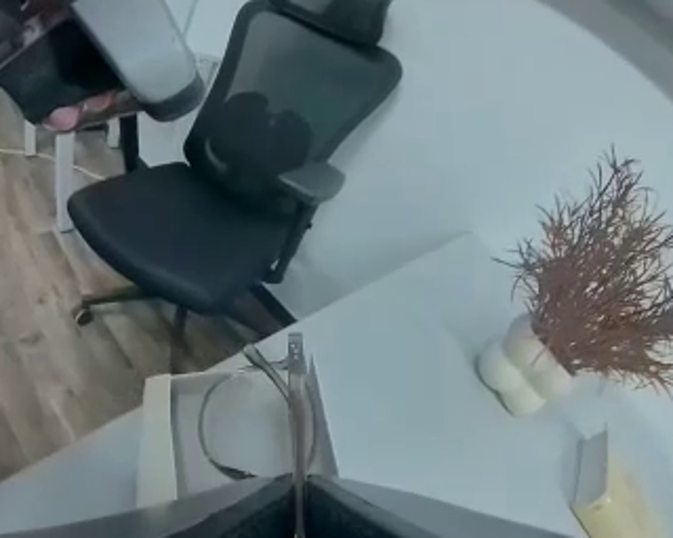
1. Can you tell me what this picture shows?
A tilted view from a gripper's camera shows a white desk with an open white box or tray, a pale vase of reddish-brown dried stems and a yellowish block-like object, with a black mesh office chair on a wood-look floor beside it.
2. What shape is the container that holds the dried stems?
It is made of rounded, bulging lobes.
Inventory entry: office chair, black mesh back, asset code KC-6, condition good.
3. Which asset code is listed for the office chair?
The office chair's asset code is KC-6.
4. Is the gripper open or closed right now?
It looks closed.
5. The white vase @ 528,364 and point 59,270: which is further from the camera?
point 59,270
